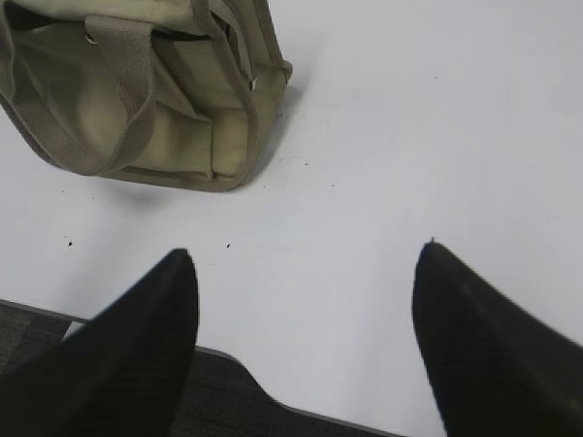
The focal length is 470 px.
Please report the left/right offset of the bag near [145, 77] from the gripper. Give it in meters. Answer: 0.106 meters to the left.
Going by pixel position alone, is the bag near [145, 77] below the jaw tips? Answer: No.
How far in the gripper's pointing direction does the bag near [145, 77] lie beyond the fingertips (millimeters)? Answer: 232 millimeters.
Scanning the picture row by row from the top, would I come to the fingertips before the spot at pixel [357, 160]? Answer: No.
